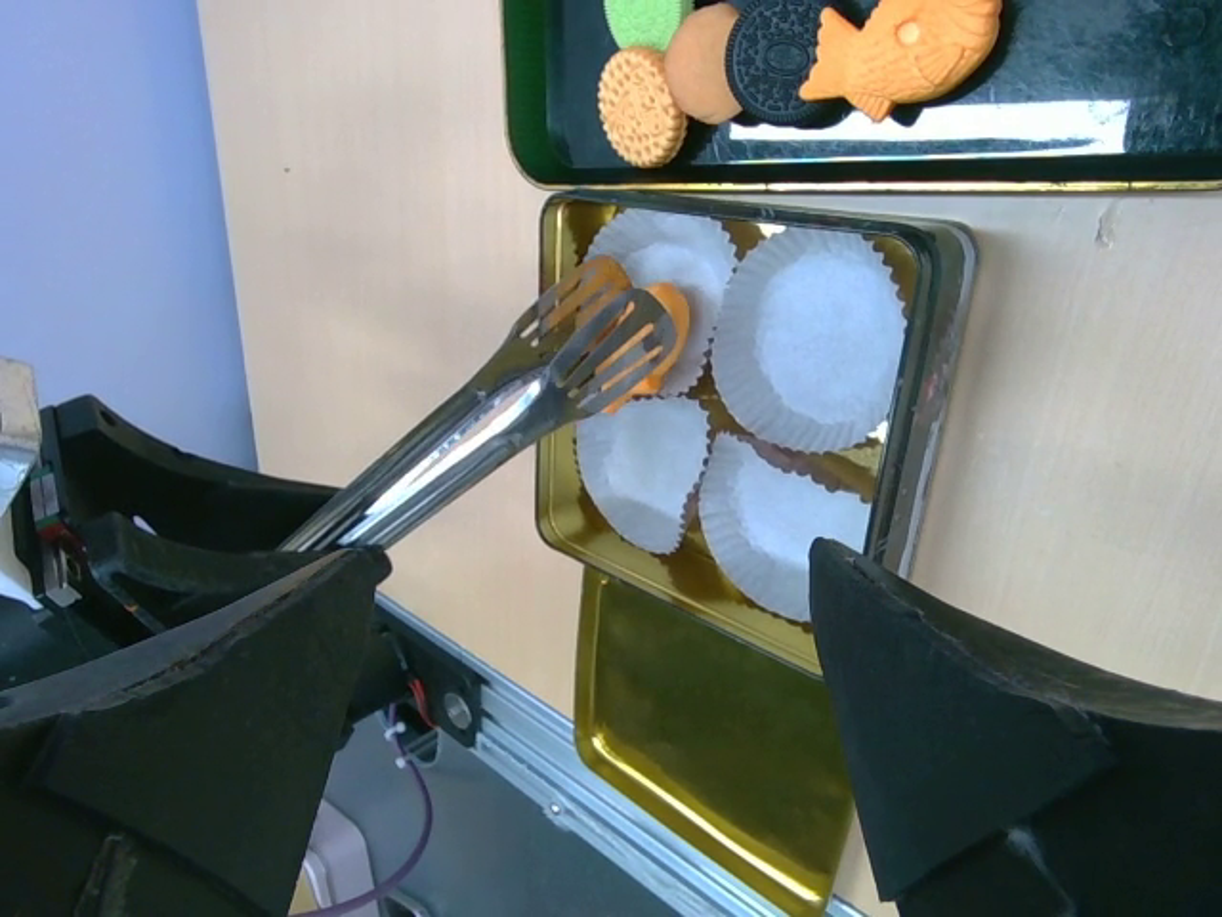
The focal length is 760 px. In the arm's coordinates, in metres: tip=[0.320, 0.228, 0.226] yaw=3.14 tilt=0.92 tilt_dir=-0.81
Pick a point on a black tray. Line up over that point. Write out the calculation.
Black tray: pixel (1096, 94)
Spot straight below the gripper: (896, 433)
Offset right in the picture ≈ 0.039 m
Offset up in the picture ≈ 0.106 m
Picture right, in the arm's axes = (cos(yaw), sin(yaw)) = (cos(3.14), sin(3.14)) = (-1.000, 0.002)
Picture up, in the arm's axes = (-sin(yaw), cos(yaw)) = (-0.002, -1.000)
Move = offset right · picture right + offset up · picture up = 0.039 · (-1.000, 0.002) + 0.106 · (-0.002, -1.000) = (-0.039, -0.106) m
Goal = tip + move = (0.320, 0.228) + (-0.039, -0.106) = (0.281, 0.122) m
Length of the move = √((-0.039)² + (-0.106)²) = 0.113 m
Already lined up (within 0.02 m)? 0.113 ≥ 0.02, so no
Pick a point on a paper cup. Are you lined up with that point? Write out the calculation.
Paper cup: pixel (808, 342)
Spot straight below the gripper: (896, 433)
Offset right in the picture ≈ -0.054 m
Offset up in the picture ≈ 0.025 m
Picture right, in the arm's axes = (cos(yaw), sin(yaw)) = (cos(3.14), sin(3.14)) = (-1.000, 0.002)
Picture up, in the arm's axes = (-sin(yaw), cos(yaw)) = (-0.002, -1.000)
Move = offset right · picture right + offset up · picture up = -0.054 · (-1.000, 0.002) + 0.025 · (-0.002, -1.000) = (0.054, -0.025) m
Goal = tip + move = (0.320, 0.228) + (0.054, -0.025) = (0.374, 0.203) m
Length of the move = √(0.054² + (-0.025)²) = 0.060 m
Lined up (within 0.02 m)? 0.060 ≥ 0.02, so no
